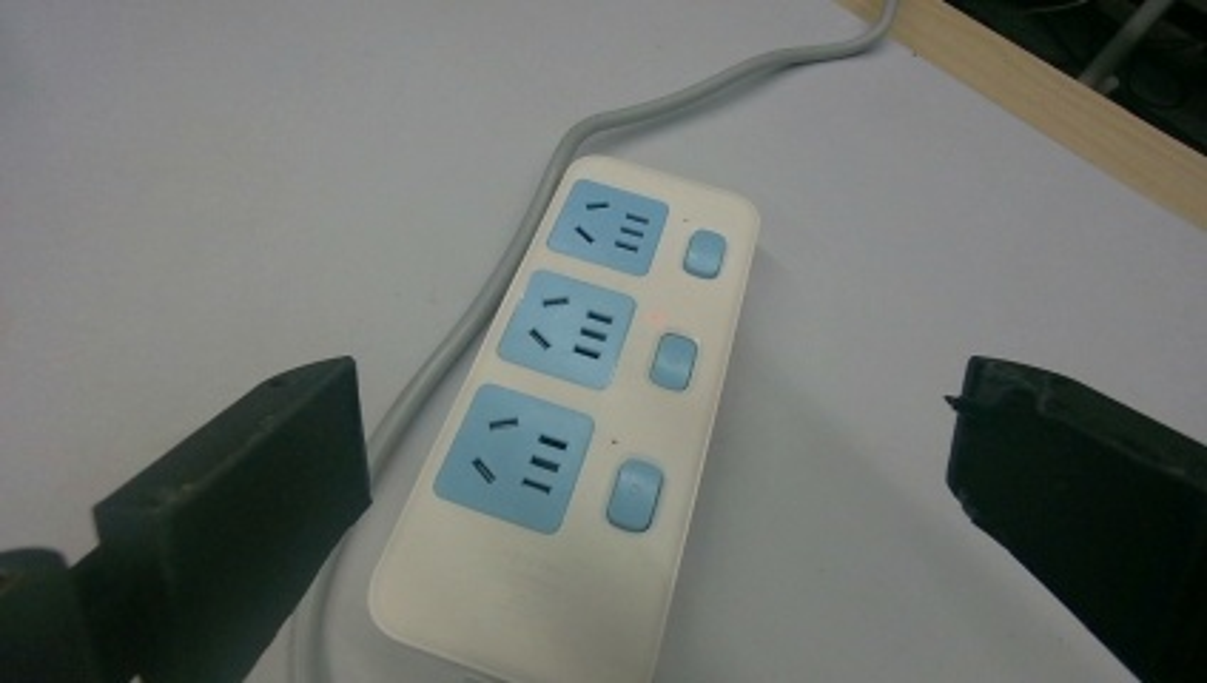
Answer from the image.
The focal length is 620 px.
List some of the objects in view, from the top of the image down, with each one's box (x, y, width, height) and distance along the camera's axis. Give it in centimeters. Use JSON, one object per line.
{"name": "gray power cable", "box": [288, 0, 612, 683], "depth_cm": 21.9}
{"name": "white power strip", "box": [370, 157, 387, 526], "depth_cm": 15.3}

